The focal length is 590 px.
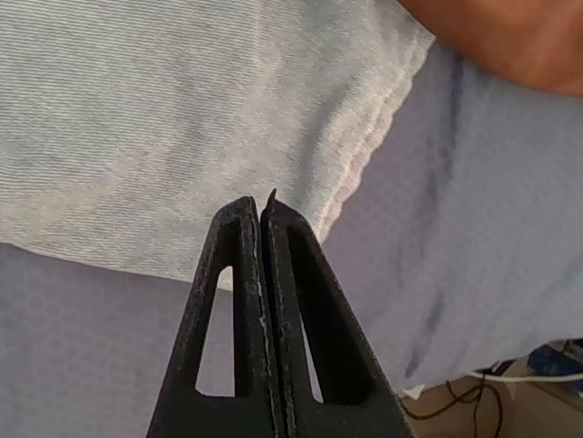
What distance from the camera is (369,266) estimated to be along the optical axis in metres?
0.33

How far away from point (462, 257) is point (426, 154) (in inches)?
3.13

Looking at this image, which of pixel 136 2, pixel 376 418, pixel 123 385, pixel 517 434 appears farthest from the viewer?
pixel 517 434

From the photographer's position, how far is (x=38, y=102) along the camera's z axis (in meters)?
0.20

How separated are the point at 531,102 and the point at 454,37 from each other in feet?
0.31

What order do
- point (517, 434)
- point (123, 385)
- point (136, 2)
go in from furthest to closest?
point (517, 434)
point (123, 385)
point (136, 2)

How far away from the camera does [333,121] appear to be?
269mm

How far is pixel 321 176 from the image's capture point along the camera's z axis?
274mm

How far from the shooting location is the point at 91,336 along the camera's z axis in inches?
10.02

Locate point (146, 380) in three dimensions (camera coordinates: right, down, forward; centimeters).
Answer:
(-7.3, 8.1, 28.3)

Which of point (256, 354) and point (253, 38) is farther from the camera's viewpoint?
point (253, 38)

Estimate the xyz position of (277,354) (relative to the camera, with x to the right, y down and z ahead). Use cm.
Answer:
(-0.2, 2.1, 9.1)

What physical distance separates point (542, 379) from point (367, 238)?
1.17 m

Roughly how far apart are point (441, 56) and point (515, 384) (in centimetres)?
119.5

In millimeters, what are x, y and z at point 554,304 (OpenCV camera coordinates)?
(186, 62, 450)

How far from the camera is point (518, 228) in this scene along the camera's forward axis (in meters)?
0.39

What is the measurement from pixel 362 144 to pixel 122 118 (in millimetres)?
115

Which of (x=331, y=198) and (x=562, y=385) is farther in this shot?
(x=562, y=385)

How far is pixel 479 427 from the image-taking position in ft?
4.32

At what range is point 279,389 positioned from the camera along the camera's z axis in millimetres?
86

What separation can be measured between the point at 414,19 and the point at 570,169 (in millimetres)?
180

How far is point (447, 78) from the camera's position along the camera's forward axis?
12.23 inches
